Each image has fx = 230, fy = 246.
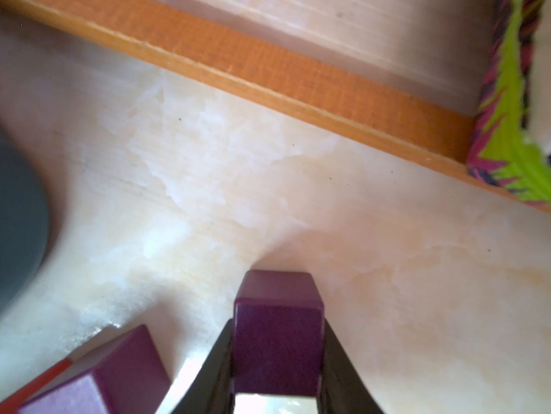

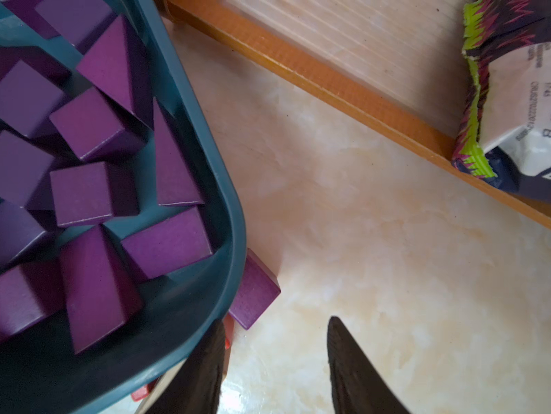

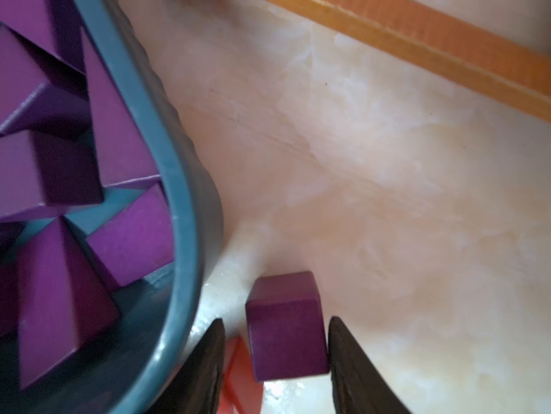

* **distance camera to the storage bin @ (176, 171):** 2.0 inches
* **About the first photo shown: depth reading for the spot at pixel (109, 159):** 4.1 inches
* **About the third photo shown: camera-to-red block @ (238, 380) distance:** 3.9 inches
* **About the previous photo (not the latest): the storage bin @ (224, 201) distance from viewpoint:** 3.7 inches
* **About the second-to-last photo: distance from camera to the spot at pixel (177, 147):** 5.2 inches
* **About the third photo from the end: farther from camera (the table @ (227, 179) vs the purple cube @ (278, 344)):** The table
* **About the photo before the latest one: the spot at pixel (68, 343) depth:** 5.4 inches
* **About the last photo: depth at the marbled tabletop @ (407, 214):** 4.6 inches
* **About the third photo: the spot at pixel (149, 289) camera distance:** 4.6 inches
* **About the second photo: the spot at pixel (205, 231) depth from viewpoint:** 5.2 inches
